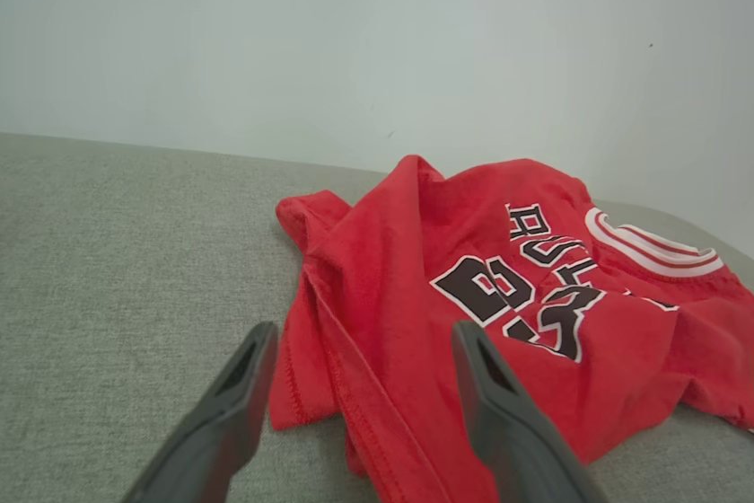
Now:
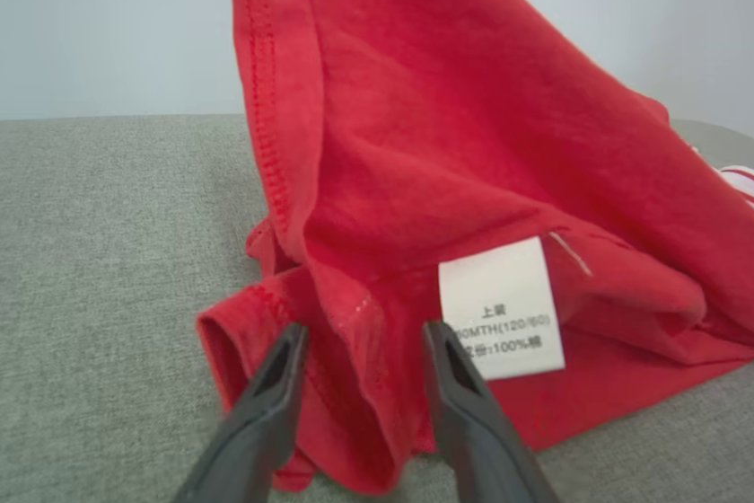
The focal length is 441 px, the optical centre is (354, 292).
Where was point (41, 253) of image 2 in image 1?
[152, 213]
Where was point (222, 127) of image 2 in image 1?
[263, 161]
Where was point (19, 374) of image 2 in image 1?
[143, 263]
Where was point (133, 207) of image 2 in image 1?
[205, 198]
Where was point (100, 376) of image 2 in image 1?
[186, 270]
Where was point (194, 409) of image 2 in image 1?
[235, 291]
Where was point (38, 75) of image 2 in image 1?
[131, 115]
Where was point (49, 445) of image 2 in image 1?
[159, 293]
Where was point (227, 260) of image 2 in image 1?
[260, 230]
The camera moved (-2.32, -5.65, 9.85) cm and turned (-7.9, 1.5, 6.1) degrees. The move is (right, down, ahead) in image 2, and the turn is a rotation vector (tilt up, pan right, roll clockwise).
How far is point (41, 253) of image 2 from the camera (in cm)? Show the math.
Same point in image 1: (152, 213)
Lens distortion: small
With the camera's turn undone = (152, 213) rotated by (7.9, -1.5, -6.1) degrees = (120, 171)
Shift in y = 171 - 253 = -82 px
Pixels from centre = 171 - 292 = -121 px
Depth = (focal length * move down - pixels from centre * move ahead) / shift = (441 * (-5.65) - (-121) * 9.85) / (-82) = (-2491.65 - (-1191.85)) / (-82) = -1299.8 / (-82) = 15.9 cm
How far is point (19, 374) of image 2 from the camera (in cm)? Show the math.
Same point in image 1: (143, 263)
Lens distortion: small
With the camera's turn undone = (143, 263) rotated by (7.9, -1.5, -6.1) degrees = (120, 224)
Shift in y = 224 - 374 = -150 px
Pixels from centre = 224 - 292 = -68 px
Depth = (focal length * move down - pixels from centre * move ahead) / shift = (441 * (-5.65) - (-68) * 9.85) / (-150) = (-2491.65 - (-669.8)) / (-150) = -1821.85 / (-150) = 12.1 cm
